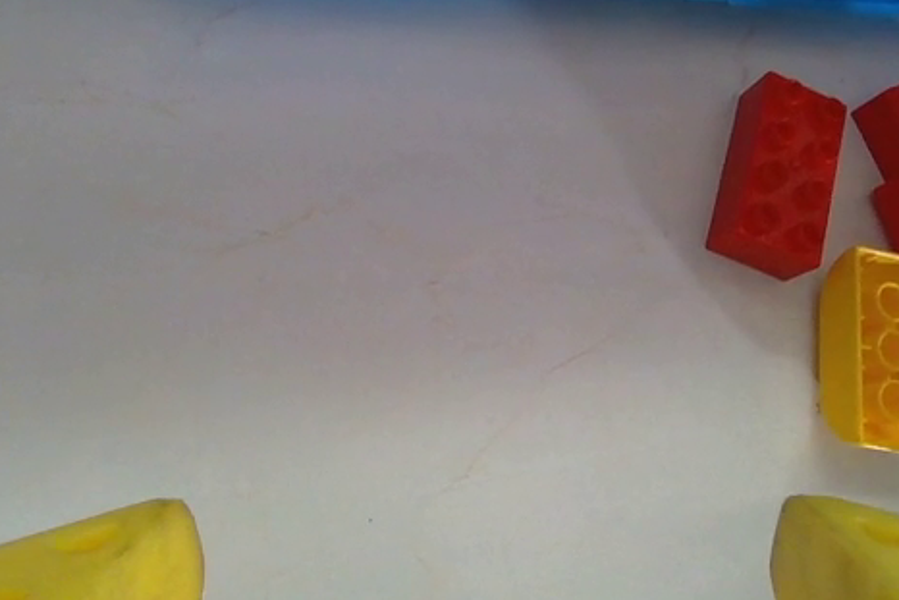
Prompt: If this photo were printed on thin paper and viewed from the back against a light, which side would the red lego brick at (774, 197) be on, left or right?
Response: Left.

Prompt: If one sentence says the yellow brick at (882, 334) is not left of centre and another says the yellow brick at (882, 334) is not right of centre, which sentence is wrong, the first or the second?
Response: The second.

Prompt: From the camera's view, does the red lego brick at (774, 197) add to the count of things on the gripper's right side?
Response: Yes.

Prompt: Scanning this image left to right, as in English, would you reach the yellow brick at (882, 334) before or after the centre?
Response: After.

